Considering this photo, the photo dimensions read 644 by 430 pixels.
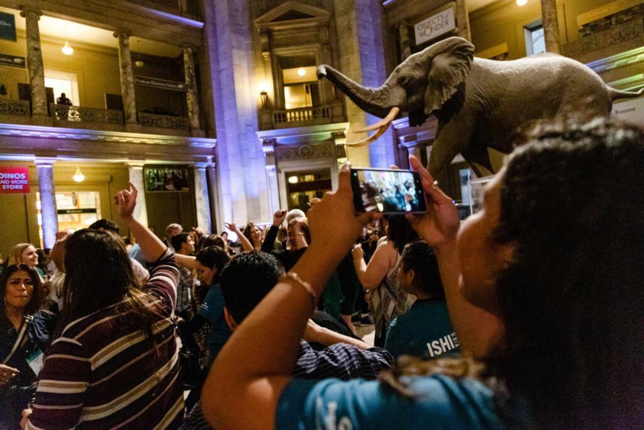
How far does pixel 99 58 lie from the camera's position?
18562 mm

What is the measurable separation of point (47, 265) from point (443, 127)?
8.35 meters

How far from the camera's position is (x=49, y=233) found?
46.7ft

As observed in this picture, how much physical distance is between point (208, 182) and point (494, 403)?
18.7 meters

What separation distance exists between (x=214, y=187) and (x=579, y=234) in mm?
18312

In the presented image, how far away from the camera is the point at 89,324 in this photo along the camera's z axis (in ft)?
5.24

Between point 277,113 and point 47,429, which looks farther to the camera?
point 277,113

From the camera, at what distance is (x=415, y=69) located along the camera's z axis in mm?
3541

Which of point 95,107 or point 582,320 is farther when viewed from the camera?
point 95,107

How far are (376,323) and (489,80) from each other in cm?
215

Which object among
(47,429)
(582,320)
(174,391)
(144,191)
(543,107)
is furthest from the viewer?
(144,191)

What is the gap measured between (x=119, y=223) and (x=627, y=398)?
66.8ft

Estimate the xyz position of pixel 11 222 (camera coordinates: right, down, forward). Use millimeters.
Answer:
(-11949, 290, 15961)

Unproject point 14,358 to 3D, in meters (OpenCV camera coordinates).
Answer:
(-1.90, 0.89, 2.57)

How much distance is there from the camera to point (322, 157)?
56.3 ft

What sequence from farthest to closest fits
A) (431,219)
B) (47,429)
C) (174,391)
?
(174,391) > (47,429) > (431,219)

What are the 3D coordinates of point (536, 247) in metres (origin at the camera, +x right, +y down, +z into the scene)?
(0.35, 0.05, 0.67)

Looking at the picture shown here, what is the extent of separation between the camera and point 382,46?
57.2 ft

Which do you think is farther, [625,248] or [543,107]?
[543,107]

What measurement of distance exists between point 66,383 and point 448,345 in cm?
144

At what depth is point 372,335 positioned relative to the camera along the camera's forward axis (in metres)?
5.93

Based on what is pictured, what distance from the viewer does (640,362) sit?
0.63 m

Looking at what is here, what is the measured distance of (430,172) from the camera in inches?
131
